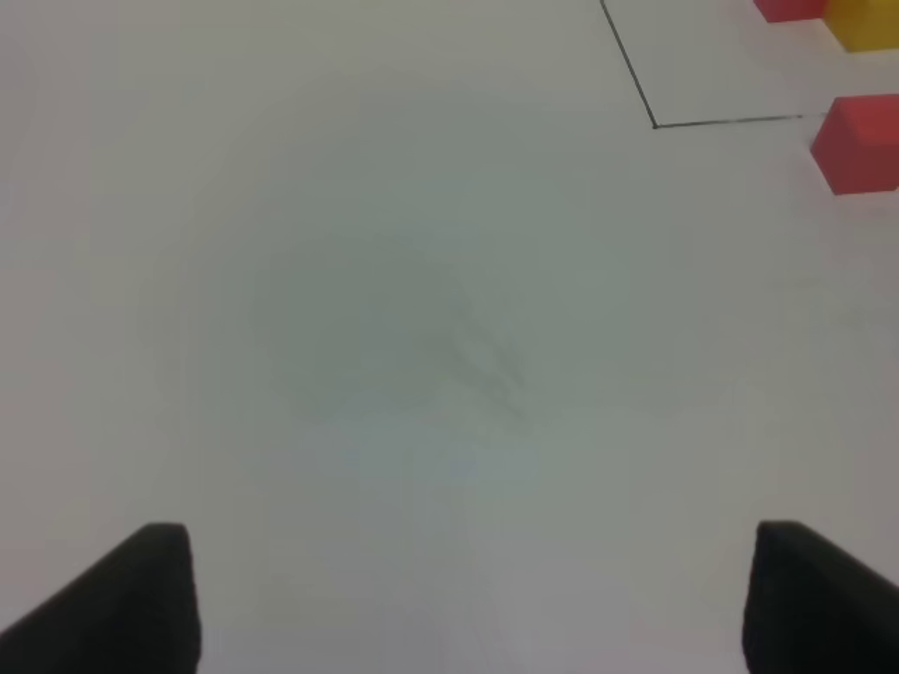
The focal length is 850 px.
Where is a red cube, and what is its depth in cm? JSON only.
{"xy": [857, 143], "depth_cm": 49.4}
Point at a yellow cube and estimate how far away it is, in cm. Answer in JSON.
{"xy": [863, 24], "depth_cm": 58.6}
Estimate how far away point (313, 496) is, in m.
0.372
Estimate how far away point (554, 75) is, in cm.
55.8
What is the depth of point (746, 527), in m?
0.382
